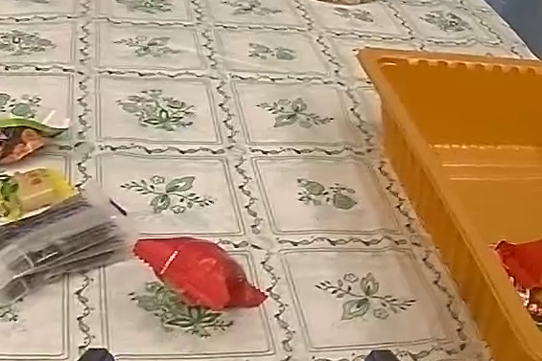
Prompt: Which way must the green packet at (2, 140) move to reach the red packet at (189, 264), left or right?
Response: Right

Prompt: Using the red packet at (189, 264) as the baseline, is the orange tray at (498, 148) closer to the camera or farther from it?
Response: Farther

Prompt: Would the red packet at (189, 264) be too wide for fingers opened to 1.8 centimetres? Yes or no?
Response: Yes

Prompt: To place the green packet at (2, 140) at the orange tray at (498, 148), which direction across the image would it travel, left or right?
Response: Right

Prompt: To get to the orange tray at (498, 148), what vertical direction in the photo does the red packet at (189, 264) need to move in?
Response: Up

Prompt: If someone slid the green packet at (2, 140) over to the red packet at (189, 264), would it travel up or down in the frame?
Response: Down

